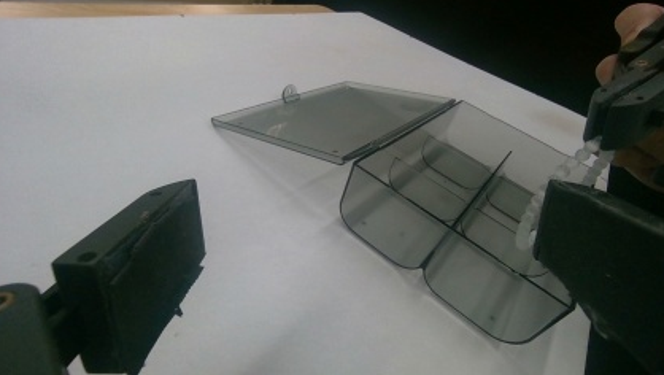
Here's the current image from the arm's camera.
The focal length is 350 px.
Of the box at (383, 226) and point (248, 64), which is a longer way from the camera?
Point (248, 64).

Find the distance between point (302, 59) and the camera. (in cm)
Around 41.4 cm.

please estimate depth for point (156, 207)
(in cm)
Around 7.5 cm.

